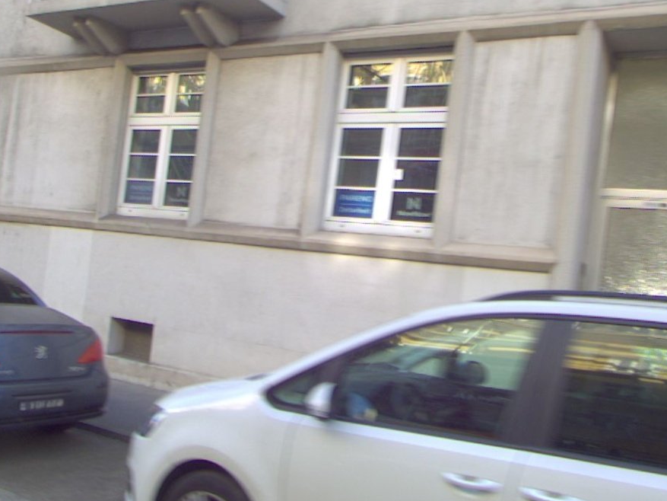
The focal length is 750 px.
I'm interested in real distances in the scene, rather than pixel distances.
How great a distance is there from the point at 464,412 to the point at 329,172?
421 cm

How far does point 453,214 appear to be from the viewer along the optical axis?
24.3 ft

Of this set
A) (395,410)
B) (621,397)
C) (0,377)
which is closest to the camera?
(621,397)

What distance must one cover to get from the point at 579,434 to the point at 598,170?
4860mm

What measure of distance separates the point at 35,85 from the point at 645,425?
1016 cm

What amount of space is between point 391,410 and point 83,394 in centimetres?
323

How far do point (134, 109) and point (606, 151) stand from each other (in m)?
5.97

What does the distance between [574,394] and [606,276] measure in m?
4.51

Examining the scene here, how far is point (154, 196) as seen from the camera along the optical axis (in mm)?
9634

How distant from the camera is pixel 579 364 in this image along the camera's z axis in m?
2.99

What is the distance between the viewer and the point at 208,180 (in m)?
9.04

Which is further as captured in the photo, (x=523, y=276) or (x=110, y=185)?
(x=110, y=185)

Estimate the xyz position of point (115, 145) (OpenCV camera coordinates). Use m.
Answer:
(-2.86, -1.31, 9.89)

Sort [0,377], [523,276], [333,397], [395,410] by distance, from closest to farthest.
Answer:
[333,397] < [395,410] < [0,377] < [523,276]

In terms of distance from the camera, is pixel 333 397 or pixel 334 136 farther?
pixel 334 136

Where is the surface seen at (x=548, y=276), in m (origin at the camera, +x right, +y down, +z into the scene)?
(1.97, 0.23, 6.91)

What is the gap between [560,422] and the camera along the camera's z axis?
9.50 feet

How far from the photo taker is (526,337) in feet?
10.4

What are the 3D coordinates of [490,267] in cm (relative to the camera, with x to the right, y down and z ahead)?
(149, 16, 718)

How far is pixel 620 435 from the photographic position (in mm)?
2820

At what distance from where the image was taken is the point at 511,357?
2975 millimetres

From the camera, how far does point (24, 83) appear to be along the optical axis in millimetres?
10985

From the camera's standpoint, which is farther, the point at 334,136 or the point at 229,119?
the point at 229,119
